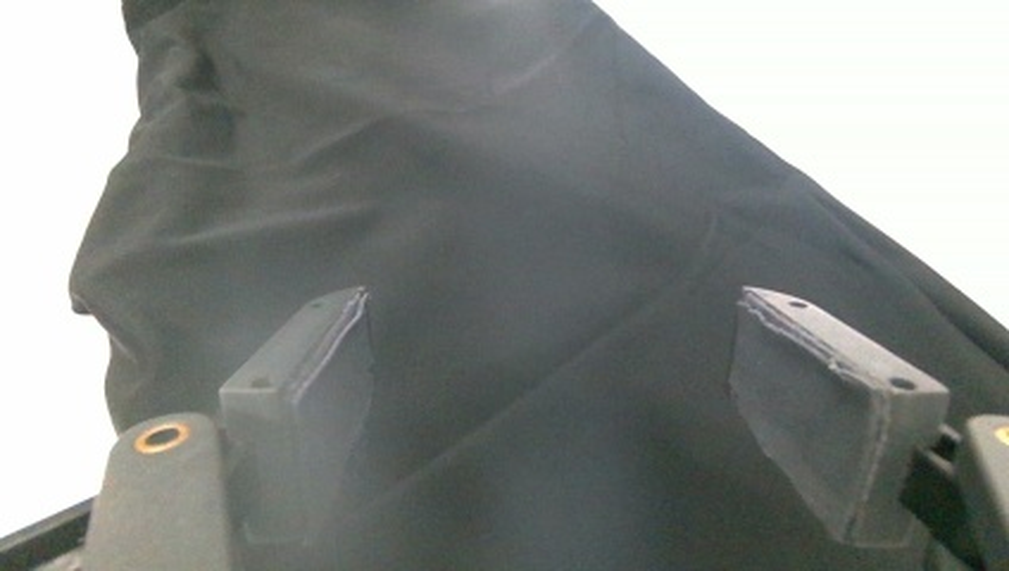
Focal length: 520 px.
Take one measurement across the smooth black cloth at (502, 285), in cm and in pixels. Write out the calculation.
True size ~ 26.4 cm
Edges: (72, 285), (950, 285)
Size in the image = 950 - 72 = 878 px
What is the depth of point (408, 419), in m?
0.13
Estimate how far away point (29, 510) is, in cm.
12.8
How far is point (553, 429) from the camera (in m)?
0.13
